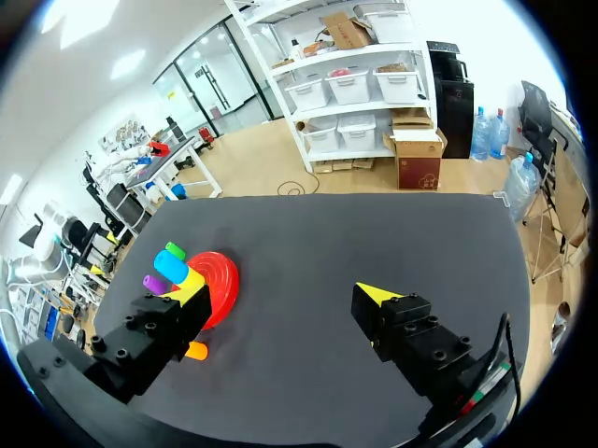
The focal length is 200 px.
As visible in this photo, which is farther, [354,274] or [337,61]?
[337,61]

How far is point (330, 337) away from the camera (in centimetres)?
23.1

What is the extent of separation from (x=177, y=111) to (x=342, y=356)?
18.410 feet

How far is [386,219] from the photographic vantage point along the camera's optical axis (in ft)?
1.07

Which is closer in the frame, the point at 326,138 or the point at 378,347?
the point at 378,347

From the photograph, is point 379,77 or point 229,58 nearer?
point 379,77

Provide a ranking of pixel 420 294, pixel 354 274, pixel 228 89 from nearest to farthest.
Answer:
pixel 420 294
pixel 354 274
pixel 228 89

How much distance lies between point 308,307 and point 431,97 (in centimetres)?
141.8

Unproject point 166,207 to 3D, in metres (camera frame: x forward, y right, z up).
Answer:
(0.739, -0.525, 0.046)

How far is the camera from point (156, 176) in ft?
4.61

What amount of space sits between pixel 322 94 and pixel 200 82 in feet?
12.54

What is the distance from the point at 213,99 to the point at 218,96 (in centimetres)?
15.1

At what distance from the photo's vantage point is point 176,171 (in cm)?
310.7

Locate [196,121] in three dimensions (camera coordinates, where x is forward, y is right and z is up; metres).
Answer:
(4.159, -2.304, 2.431)

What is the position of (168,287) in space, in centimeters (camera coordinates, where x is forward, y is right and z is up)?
(41.2, -30.3, -17.4)

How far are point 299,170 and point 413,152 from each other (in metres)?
1.14

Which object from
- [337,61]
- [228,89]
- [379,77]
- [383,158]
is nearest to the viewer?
[379,77]

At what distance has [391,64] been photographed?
956 mm

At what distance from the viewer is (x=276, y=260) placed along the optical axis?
358 millimetres

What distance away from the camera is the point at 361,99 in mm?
1176

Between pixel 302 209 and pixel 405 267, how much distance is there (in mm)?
242

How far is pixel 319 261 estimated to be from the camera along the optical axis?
1.063 ft

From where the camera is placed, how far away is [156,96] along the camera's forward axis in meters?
3.51
